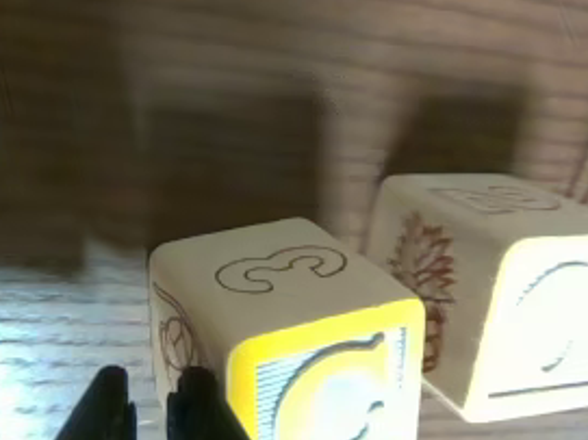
Estimate the distance between the camera and point column 508, row 226.
The distance from the camera to point column 508, row 226 comes out to 111 millimeters.
How far back from the lens is point column 174, row 226?
The z-distance from the camera to point column 174, row 226 is 113 millimeters.
Compute the depth of point column 322, row 170 in camera coordinates.
The depth of point column 322, row 170 is 123 millimeters.
Estimate, in the real 3D scene, the distance from point column 322, row 170 to point column 309, row 200.
The distance separating point column 322, row 170 and point column 309, row 200 is roughly 6 millimeters.
Can you tell me which is farther away, point column 68, row 430 or point column 22, row 120?
Comparing how far point column 68, row 430 and point column 22, row 120 are from the camera, the farther is point column 22, row 120.
